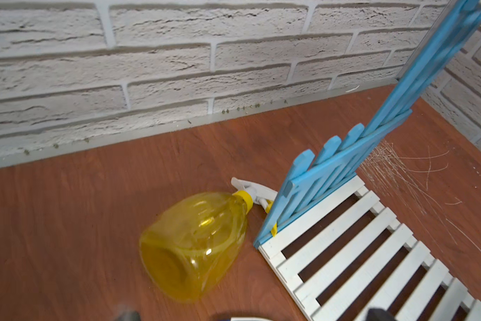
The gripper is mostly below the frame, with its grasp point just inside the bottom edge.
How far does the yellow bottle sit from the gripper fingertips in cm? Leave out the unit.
14.4
